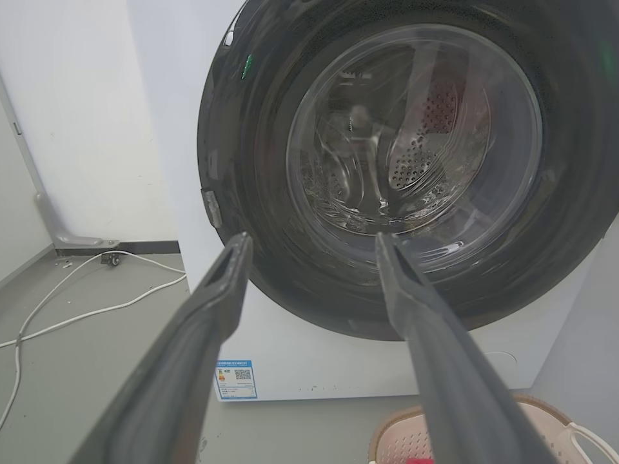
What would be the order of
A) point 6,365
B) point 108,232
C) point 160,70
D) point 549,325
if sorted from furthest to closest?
point 108,232
point 6,365
point 549,325
point 160,70

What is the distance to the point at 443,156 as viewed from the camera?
0.436 m

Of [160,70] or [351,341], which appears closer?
[160,70]

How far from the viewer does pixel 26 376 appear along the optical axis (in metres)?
0.787

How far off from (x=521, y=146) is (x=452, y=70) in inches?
5.17

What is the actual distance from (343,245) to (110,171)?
96.9 centimetres

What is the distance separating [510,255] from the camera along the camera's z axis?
1.353 feet

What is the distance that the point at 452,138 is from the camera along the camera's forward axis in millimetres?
418

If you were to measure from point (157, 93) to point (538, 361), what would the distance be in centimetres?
75.5

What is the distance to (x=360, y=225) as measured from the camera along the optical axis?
1.599 ft

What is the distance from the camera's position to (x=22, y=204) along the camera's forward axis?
106.6 centimetres

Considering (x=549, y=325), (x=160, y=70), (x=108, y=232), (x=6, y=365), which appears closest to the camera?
(x=160, y=70)

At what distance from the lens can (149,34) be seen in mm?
321

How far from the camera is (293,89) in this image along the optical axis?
344mm

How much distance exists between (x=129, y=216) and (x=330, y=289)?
1.011 meters

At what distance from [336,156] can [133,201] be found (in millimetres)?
976

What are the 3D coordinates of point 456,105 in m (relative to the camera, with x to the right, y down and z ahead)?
(0.186, -0.161, 0.388)

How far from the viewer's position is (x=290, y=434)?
1.980 ft

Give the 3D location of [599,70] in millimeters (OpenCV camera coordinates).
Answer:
(296, -165, 295)

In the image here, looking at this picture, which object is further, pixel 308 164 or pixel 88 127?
pixel 88 127

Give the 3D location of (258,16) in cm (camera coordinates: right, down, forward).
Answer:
(-4.8, -20.3, 29.1)

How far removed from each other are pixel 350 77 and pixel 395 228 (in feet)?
0.769

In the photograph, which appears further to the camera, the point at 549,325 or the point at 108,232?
the point at 108,232
